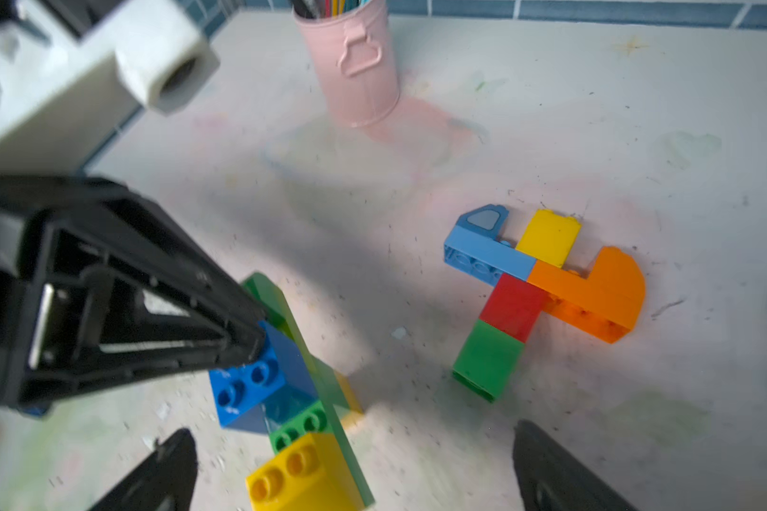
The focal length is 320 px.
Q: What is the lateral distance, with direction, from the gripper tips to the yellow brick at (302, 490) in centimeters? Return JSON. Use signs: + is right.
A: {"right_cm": -1.7}
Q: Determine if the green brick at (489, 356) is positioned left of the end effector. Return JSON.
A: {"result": false}
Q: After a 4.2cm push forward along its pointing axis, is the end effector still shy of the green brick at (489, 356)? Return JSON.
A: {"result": true}
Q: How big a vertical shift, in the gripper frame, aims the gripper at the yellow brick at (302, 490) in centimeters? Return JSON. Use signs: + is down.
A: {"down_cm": 3.5}
